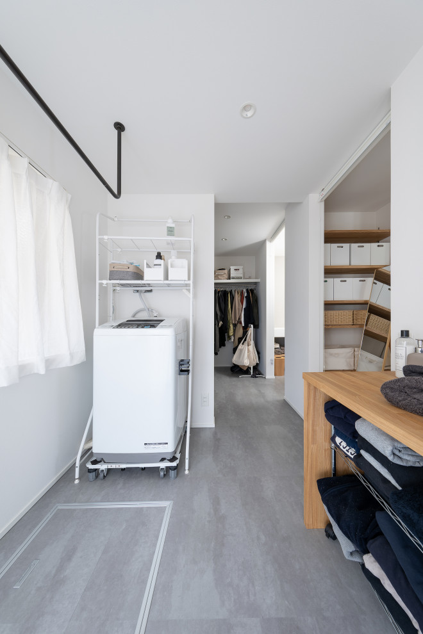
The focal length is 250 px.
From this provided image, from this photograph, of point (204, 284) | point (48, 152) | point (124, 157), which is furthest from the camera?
point (204, 284)

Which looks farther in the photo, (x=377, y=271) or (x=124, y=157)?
(x=377, y=271)

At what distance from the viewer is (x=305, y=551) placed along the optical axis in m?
1.11

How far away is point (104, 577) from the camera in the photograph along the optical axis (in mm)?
1001

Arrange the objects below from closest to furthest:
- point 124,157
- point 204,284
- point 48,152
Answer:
point 48,152 → point 124,157 → point 204,284

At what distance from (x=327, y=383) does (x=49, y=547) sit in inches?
56.7

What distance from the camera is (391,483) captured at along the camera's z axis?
764 millimetres

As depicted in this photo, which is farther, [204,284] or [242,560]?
[204,284]

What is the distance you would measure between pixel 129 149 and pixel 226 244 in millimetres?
2917

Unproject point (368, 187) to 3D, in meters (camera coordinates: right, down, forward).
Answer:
(1.55, -1.28, 2.46)

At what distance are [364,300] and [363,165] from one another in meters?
1.27

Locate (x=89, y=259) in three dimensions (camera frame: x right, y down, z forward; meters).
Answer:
(-0.98, -0.46, 2.01)

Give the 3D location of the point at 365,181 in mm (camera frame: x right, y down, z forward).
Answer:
(1451, -1276, 2352)

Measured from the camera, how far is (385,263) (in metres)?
2.62

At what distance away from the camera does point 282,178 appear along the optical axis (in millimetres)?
2127

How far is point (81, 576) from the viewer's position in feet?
3.30

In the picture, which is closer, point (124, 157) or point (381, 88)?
point (381, 88)

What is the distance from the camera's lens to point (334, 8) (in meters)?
0.92

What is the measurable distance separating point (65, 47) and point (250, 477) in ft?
8.06

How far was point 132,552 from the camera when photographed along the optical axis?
111 cm

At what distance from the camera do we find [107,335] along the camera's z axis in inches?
64.4

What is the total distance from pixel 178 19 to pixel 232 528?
7.30 ft

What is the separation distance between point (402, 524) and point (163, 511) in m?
1.14
